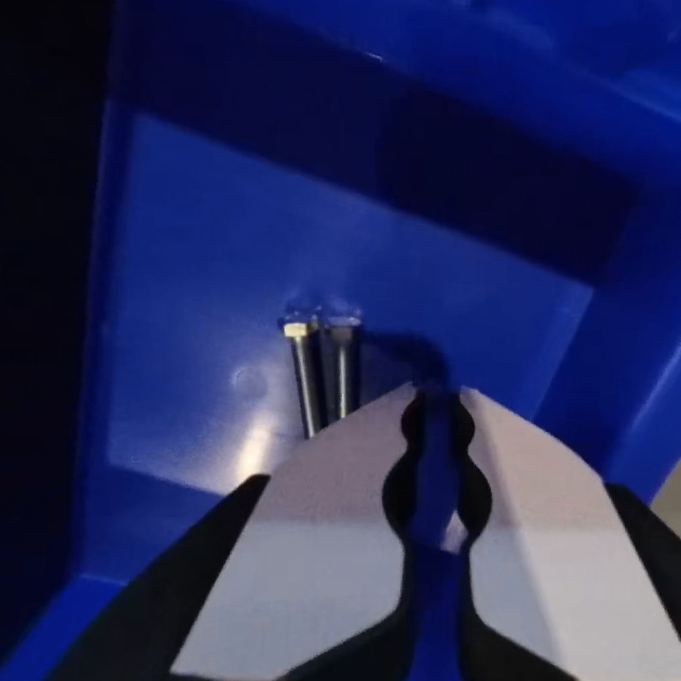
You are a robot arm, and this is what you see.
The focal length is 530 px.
**Find which of the spot at pixel (x=626, y=448) and the spot at pixel (x=509, y=480) lies farther from the camera.**
the spot at pixel (x=626, y=448)

**I want the one farther from the camera, the spot at pixel (x=587, y=473) or the spot at pixel (x=358, y=662).**
the spot at pixel (x=587, y=473)

**please estimate depth for the spot at pixel (x=273, y=234)**
about 15.5 cm

